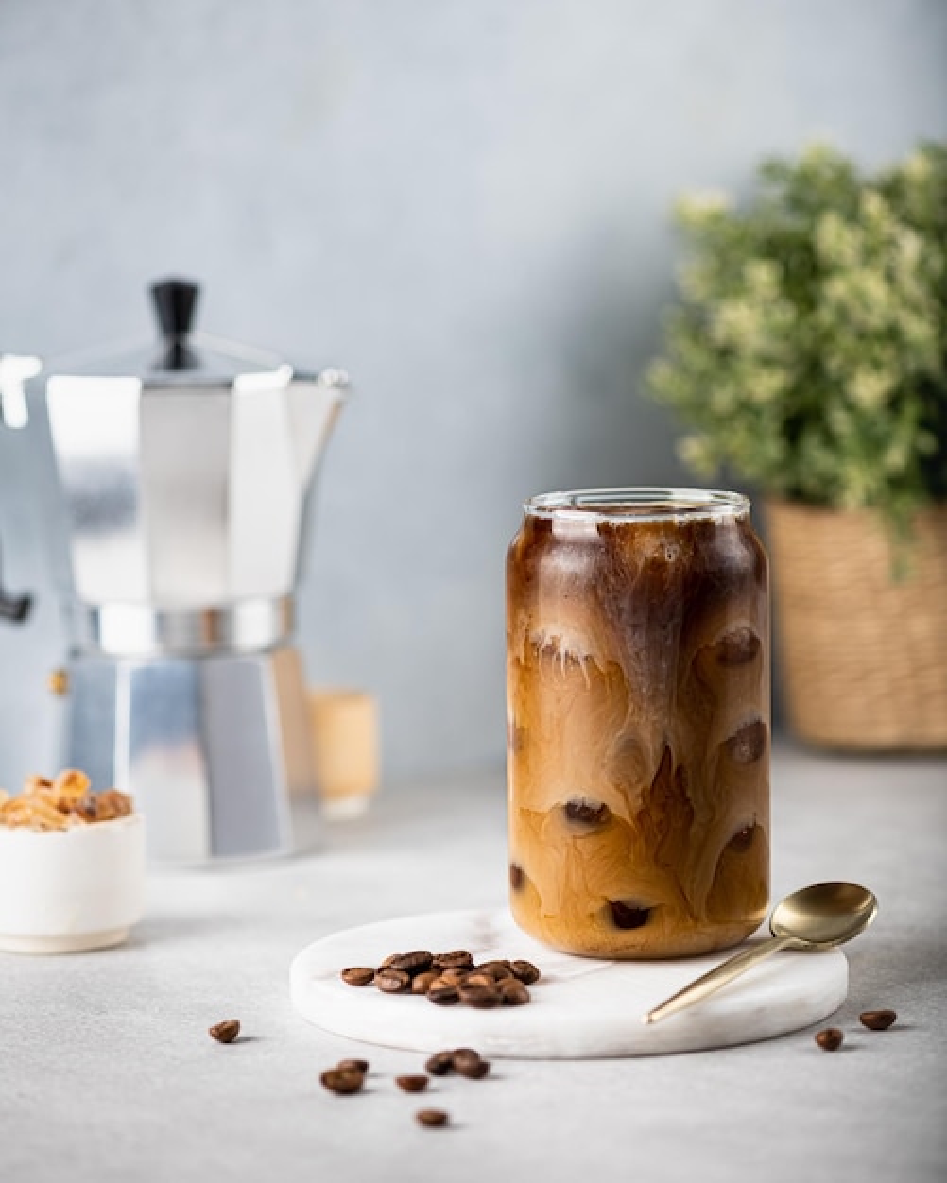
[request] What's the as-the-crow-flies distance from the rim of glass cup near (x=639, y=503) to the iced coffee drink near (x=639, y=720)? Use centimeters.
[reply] The 3D distance between the rim of glass cup near (x=639, y=503) and the iced coffee drink near (x=639, y=720) comes to 7.2 cm.
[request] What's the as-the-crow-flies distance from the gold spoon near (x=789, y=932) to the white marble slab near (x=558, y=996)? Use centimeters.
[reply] The 3D distance between the gold spoon near (x=789, y=932) and the white marble slab near (x=558, y=996) comes to 7.8 cm.
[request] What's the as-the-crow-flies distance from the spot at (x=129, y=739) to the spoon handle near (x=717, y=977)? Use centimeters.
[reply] The 3D distance between the spot at (x=129, y=739) and the spoon handle near (x=717, y=977) comes to 30.0 cm.
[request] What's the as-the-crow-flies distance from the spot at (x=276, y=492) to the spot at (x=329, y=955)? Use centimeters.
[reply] The 3D distance between the spot at (x=276, y=492) and the spot at (x=329, y=955) comes to 22.1 cm.
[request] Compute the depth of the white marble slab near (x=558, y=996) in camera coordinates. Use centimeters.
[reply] From the viewpoint of this photo, the white marble slab near (x=558, y=996) is 83.1 cm away.
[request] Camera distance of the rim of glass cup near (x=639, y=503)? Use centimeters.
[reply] The rim of glass cup near (x=639, y=503) lies at roughly 88.4 cm from the camera.
